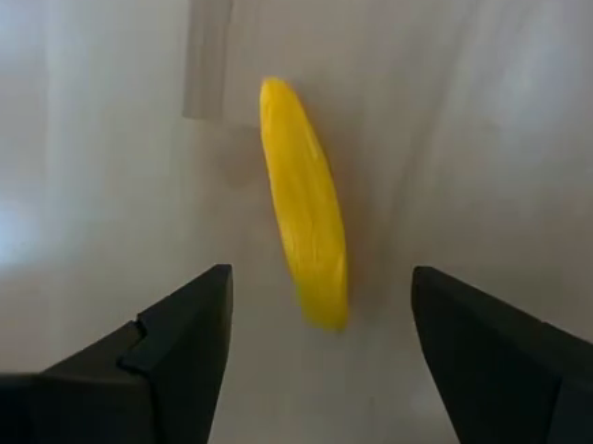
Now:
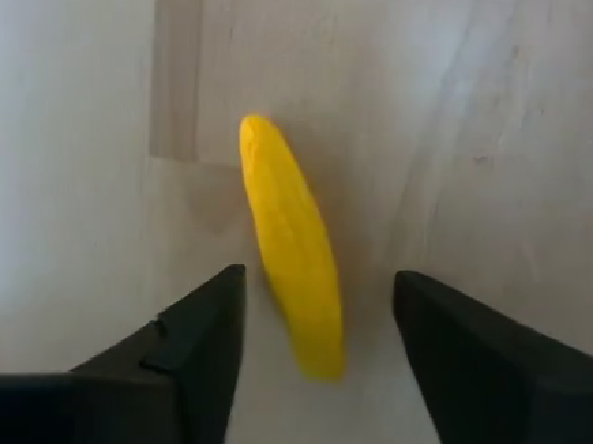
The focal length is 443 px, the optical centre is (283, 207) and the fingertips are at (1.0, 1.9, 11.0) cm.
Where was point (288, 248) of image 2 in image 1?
[299, 205]
